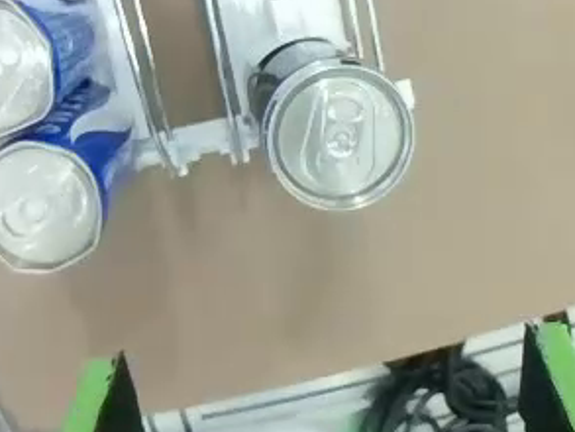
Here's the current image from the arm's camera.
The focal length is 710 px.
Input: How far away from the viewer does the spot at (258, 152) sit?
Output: 0.396 metres
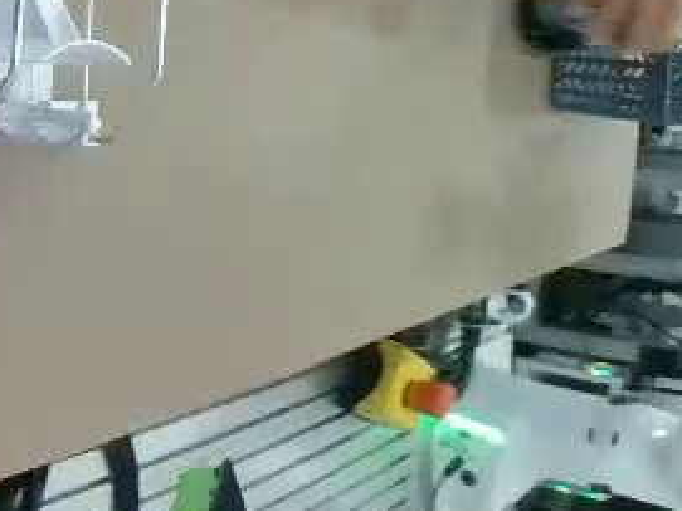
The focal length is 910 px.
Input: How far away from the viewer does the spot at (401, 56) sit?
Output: 0.656 metres
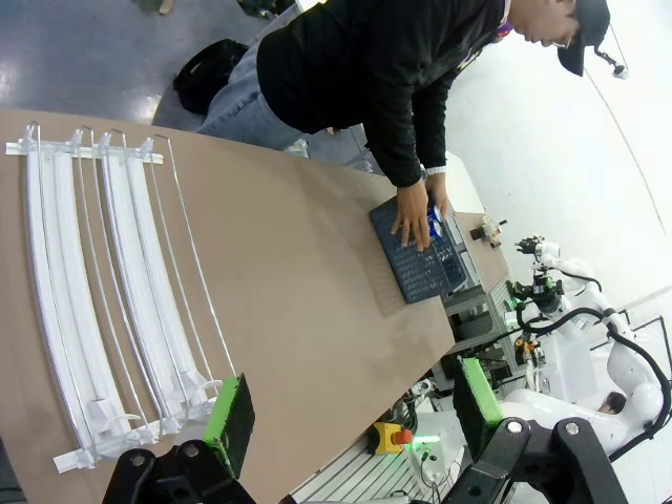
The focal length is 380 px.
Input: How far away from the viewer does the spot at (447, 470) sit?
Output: 1.056 metres
